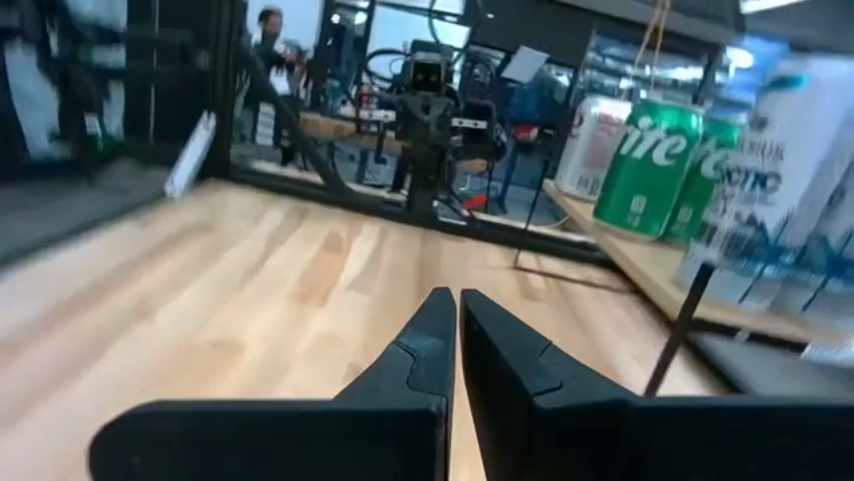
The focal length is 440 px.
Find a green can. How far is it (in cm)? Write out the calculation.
Position in the image: (642, 186)
Edge pixels: (623, 233), (673, 104)
Apparent span = sqrt((673 - 623)**2 + (233 - 104)**2) = 138 px
True span ~ 11.7 cm
Depth = focal length * true span / apparent span = 440 * 11.7 / 138 = 37.3 cm
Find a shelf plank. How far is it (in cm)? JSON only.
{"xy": [647, 261], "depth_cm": 34.4}
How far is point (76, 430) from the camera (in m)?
0.252
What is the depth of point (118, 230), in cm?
49.0
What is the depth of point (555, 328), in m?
0.503
